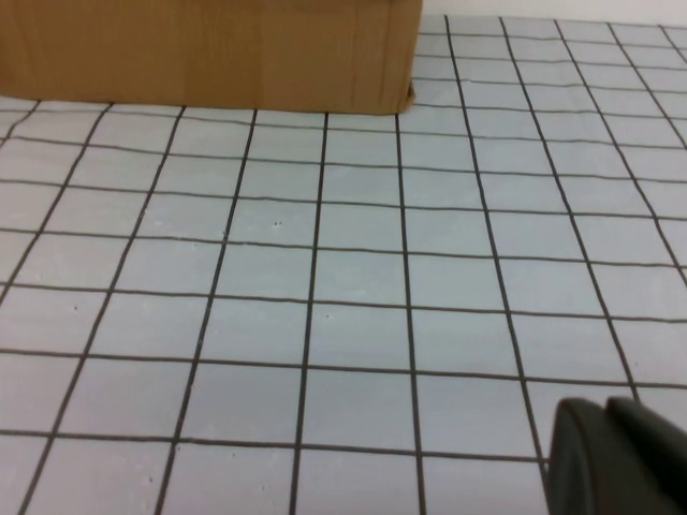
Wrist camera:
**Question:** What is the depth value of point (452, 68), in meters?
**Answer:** 0.507

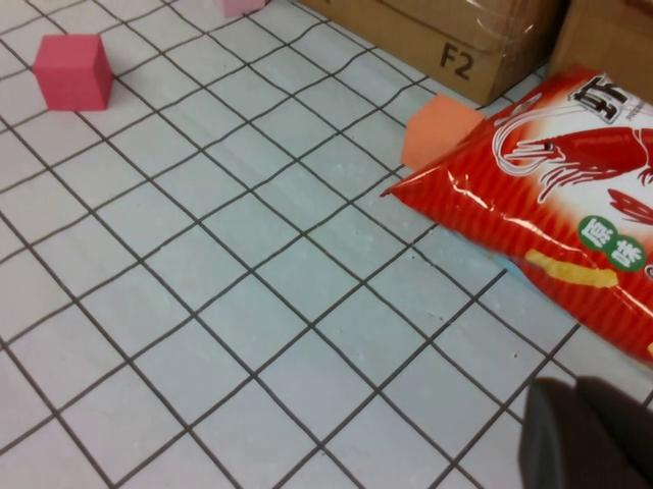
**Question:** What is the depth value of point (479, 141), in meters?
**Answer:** 0.335

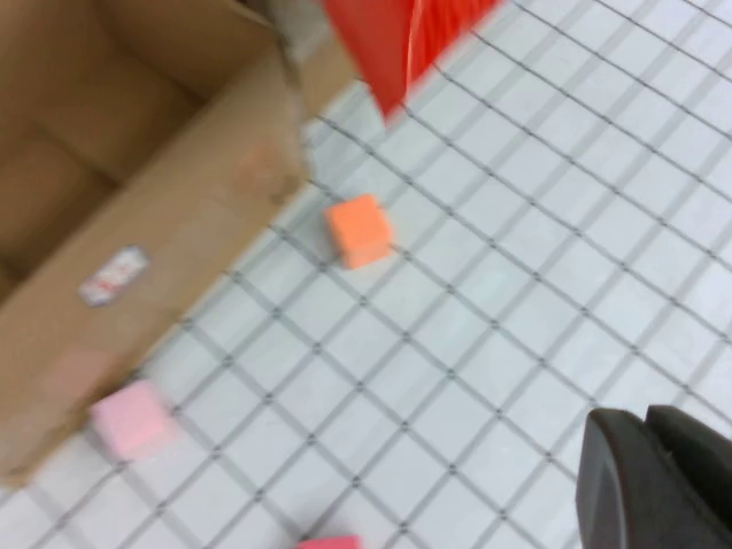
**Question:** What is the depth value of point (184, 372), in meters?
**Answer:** 0.479

